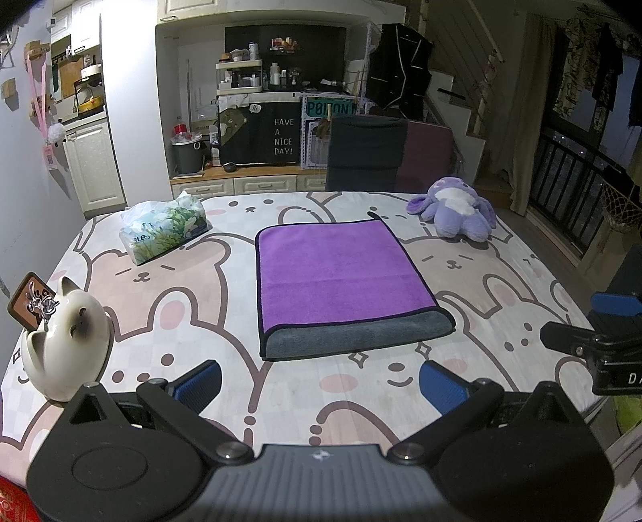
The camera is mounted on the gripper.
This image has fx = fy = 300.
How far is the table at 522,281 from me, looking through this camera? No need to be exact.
56 cm
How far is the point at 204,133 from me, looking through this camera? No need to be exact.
205 cm
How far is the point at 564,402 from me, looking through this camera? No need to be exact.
7 cm
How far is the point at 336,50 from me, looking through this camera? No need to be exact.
183 cm
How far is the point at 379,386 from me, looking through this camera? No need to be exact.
38 cm
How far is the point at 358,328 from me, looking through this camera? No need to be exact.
43 cm
